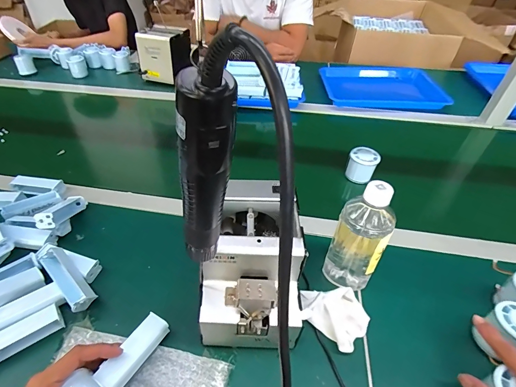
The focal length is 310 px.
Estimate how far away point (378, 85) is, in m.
0.949
